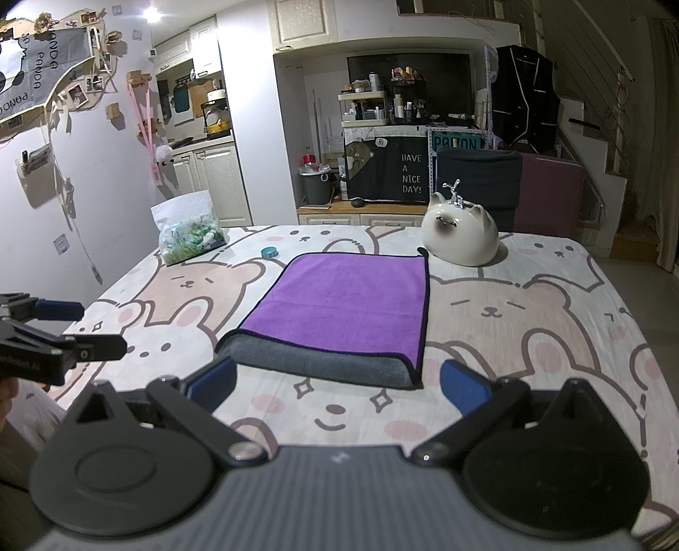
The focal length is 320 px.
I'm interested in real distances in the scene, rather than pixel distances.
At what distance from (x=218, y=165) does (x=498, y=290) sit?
2.539m

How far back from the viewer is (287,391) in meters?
0.399

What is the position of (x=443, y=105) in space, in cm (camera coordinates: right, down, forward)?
(81.3, -142.9, 206.9)

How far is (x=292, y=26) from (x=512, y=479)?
243.0cm

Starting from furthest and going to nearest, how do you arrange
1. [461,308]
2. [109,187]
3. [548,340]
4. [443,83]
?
[443,83] > [109,187] > [461,308] > [548,340]

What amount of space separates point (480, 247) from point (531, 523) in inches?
23.85

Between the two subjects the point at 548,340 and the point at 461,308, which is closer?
the point at 548,340

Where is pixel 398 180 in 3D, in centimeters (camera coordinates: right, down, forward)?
(43.5, -79.9, 221.5)

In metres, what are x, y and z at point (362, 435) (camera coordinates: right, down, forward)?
(0.026, 0.169, 0.336)

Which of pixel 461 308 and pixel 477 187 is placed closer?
pixel 461 308

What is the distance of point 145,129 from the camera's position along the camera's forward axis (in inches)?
39.55

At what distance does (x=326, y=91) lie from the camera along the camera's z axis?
2.267m

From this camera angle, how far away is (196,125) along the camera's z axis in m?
2.673

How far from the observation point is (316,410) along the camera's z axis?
1.221 feet

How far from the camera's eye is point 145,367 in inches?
17.64

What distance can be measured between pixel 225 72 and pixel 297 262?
2.167 m

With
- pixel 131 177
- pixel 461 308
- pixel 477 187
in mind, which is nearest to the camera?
pixel 461 308

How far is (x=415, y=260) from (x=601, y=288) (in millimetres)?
418

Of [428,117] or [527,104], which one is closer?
[527,104]

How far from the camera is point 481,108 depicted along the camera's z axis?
5.984 feet

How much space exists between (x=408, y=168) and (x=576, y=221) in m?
1.275

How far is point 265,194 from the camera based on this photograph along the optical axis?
2460 mm

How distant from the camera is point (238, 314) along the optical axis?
0.554 meters
